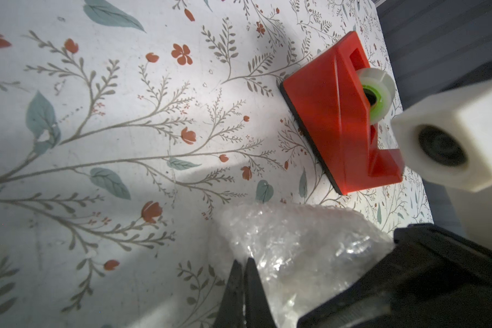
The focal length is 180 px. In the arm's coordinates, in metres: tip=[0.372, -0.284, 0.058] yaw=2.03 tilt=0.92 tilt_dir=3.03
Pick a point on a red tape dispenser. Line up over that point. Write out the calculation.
Red tape dispenser: pixel (330, 113)
Where the gripper would land: (209, 255)
Offset right in the image: about 0.105 m
Offset up in the image: about 0.116 m
Image right, in the arm's axes = (cos(yaw), sin(yaw)) = (cos(2.03), sin(2.03)) = (-0.443, 0.896)
Image up, in the arm's axes = (-sin(yaw), cos(yaw)) = (-0.896, -0.443)
Move = offset right * image right + offset up * image up = 0.105 * (-0.443, 0.896) + 0.116 * (-0.896, -0.443) = (-0.150, 0.043) m
Goal = tip + move = (0.372, -0.284) + (-0.150, 0.043) = (0.222, -0.241) m
Length of the move = sqrt((-0.150)^2 + 0.043^2) = 0.156 m
Lined up before moving (within 0.02 m)? 0.156 >= 0.02, so no
